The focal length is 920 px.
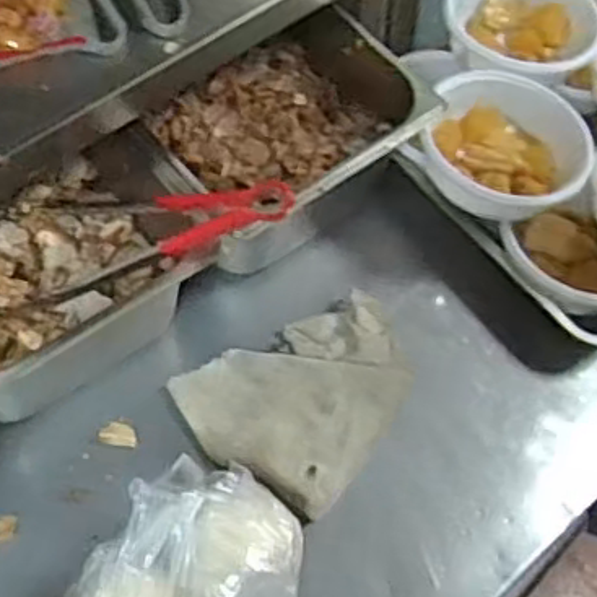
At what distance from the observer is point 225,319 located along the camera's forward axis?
941 mm

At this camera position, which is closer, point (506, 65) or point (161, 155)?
point (161, 155)

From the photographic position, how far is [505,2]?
3.560 ft

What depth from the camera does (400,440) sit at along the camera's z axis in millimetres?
870

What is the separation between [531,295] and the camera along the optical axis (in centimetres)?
91.3

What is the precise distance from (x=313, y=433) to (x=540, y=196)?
0.325 metres

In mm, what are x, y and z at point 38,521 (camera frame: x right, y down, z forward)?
(-229, 196, 791)

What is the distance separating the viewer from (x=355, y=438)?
81.6 centimetres

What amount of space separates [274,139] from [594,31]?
377mm

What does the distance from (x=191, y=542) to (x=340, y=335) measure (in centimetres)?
26.8

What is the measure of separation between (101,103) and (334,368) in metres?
0.317

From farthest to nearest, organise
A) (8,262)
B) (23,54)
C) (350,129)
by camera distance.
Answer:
(350,129), (8,262), (23,54)

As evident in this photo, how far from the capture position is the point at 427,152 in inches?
36.76

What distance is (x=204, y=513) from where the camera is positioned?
70.6cm

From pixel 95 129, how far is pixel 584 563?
1.275 m

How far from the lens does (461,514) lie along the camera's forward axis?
2.775ft

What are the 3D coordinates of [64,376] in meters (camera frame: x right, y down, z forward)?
(-0.215, 0.071, 0.825)

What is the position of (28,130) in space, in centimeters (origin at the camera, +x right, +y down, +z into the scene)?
(-21.5, -13.3, 71.5)

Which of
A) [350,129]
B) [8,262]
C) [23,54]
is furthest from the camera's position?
[350,129]

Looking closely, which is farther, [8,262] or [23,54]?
[8,262]

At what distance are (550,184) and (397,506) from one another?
360mm

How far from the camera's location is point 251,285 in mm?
936
